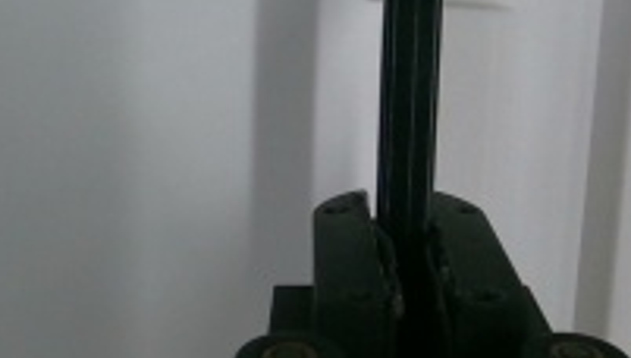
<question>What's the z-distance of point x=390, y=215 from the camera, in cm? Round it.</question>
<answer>9 centimeters from the camera.</answer>
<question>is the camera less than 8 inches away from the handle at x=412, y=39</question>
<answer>yes</answer>
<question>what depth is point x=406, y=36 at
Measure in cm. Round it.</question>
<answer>9 centimeters or so.</answer>
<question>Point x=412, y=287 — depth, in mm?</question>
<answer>Point x=412, y=287 sits about 93 millimeters away.</answer>
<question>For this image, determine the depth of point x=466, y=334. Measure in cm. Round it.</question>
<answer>Depth: 8 centimeters.</answer>
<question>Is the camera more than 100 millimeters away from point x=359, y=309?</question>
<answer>no</answer>
